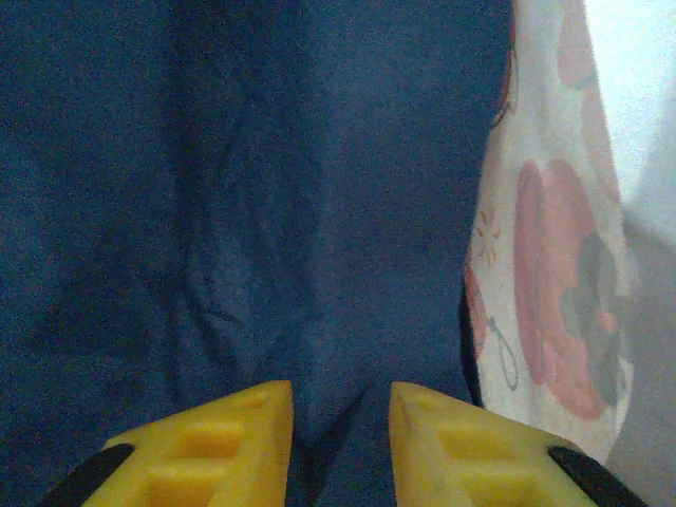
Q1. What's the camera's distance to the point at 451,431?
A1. Along the camera's viewing axis, the point at 451,431 is 0.071 m out.

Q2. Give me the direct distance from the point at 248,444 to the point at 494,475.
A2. The Euclidean distance from the point at 248,444 to the point at 494,475 measures 0.037 m.

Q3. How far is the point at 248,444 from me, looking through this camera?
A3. The depth of the point at 248,444 is 0.065 m.

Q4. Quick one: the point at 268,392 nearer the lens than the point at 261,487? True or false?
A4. false

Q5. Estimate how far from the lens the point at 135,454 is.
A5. The point at 135,454 is at a depth of 0.062 m.

